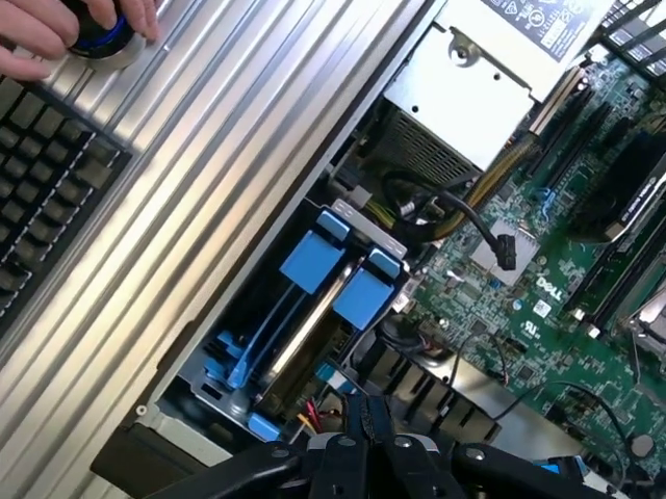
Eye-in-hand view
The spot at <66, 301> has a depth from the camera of 14 in.
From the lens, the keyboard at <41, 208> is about 13 in away.
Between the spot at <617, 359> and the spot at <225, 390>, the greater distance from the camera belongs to the spot at <617, 359>.
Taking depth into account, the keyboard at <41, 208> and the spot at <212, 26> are 8 in apart.
